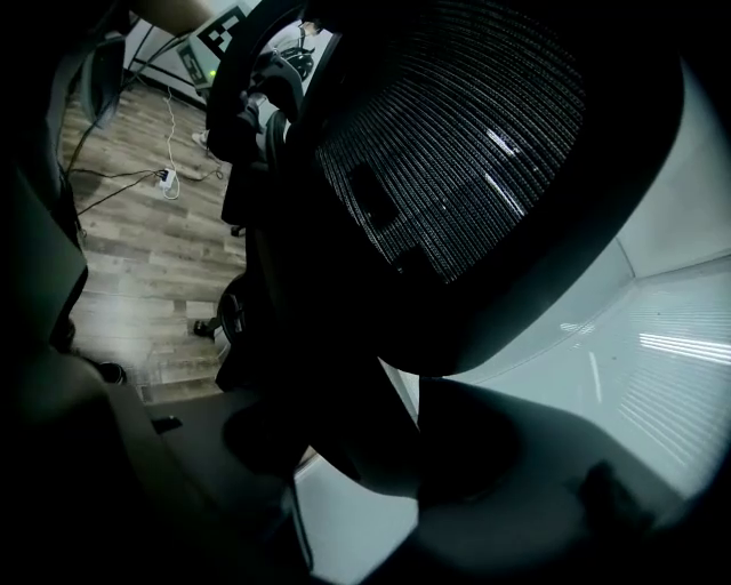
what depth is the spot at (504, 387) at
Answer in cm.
~73.0 centimetres
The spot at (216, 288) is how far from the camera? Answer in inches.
~33.9 inches
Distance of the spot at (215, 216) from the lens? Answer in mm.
~1004 millimetres
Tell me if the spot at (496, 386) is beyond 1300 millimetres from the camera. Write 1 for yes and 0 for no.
0
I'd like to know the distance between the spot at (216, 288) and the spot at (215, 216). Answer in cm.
~62.6 centimetres
